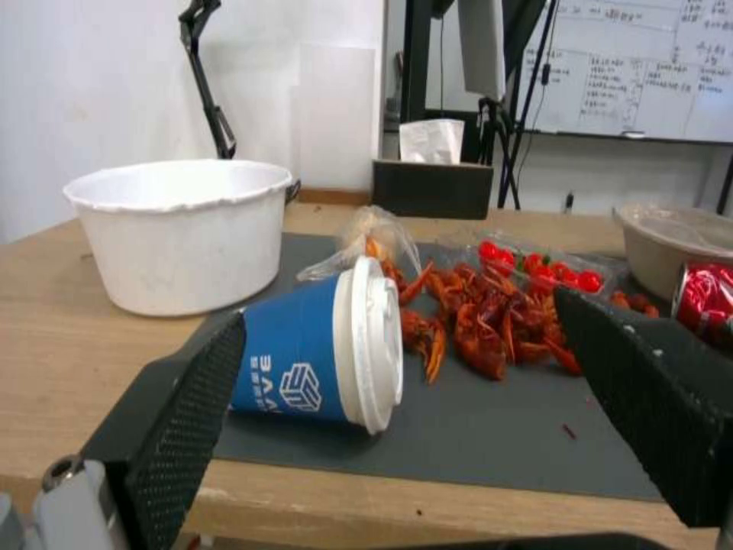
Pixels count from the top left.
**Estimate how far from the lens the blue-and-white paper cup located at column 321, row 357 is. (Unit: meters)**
The depth is 0.220 m.

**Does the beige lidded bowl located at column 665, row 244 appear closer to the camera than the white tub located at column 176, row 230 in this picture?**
no

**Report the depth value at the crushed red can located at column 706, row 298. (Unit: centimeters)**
It's 36.1 cm away.

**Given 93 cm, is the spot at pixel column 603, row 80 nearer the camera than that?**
no

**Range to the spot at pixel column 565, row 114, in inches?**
About 92.3 in from the camera.

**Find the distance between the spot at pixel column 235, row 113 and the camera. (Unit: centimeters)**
78.7 cm.

